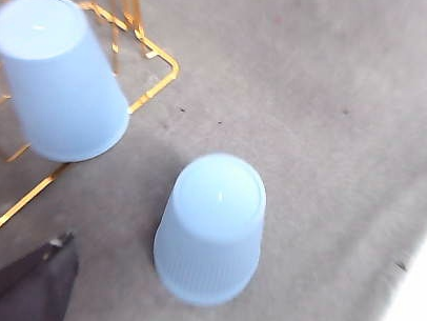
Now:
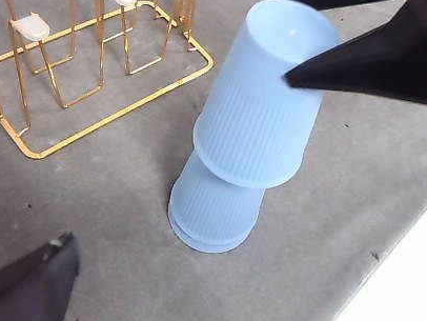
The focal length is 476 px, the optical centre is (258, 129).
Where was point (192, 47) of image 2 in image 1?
[150, 51]
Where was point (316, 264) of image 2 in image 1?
[335, 291]
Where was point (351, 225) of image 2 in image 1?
[369, 234]
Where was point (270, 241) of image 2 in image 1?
[279, 275]
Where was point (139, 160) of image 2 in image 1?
[111, 208]
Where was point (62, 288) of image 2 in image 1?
on the gripper
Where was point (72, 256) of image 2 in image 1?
on the gripper
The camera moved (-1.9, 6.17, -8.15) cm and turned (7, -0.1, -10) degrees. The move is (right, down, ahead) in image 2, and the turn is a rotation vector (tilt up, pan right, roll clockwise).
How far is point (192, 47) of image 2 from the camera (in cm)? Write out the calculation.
Match in image 1: (150, 51)
Lens distortion: small
Corrected for the turn = (150, 51) rotated by (-7, 0.1, 10) degrees = (162, 92)
Disparity in y = 92 - 47 = 45 px
Pixels from centre = 92 - 129 = -37 px
Depth = (focal length * move down - pixels from centre * move ahead) / disparity = (476 * 6.17 - (-37) * (-8.15)) / 45 = (2936.92 - 301.55) / 45 = 2635.37 / 45 = 58.6 cm
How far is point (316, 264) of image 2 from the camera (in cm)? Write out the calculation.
Match in image 1: (335, 291)
Lens distortion: small
Corrected for the turn = (335, 291) rotated by (-7, 0.1, 10) degrees = (304, 371)
Disparity in y = 371 - 264 = 107 px
Pixels from centre = 371 - 129 = 242 px
Depth = (focal length * move down - pixels from centre * move ahead) / disparity = (476 * 6.17 - 242 * (-8.15)) / 107 = (2936.92 - (-1972.3)) / 107 = 4909.22 / 107 = 45.9 cm
